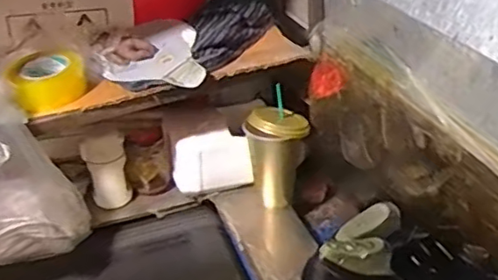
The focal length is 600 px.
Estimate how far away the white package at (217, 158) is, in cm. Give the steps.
Endpoints: (173, 162), (251, 162)
Real size ≈ 15.0 cm
Size in the image = 251 - 173 = 78 px
Distance = focal length · real size / size in the image = 600 · 15.0 / 78 = 115.4 cm
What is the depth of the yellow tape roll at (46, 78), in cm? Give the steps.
Endpoints: (10, 92), (85, 67)
Real size ≈ 13.5 cm
Size in the image = √((85 - 10)² + (92 - 67)²) = 79 px
Distance = focal length · real size / size in the image = 600 · 13.5 / 79 = 102.5 cm
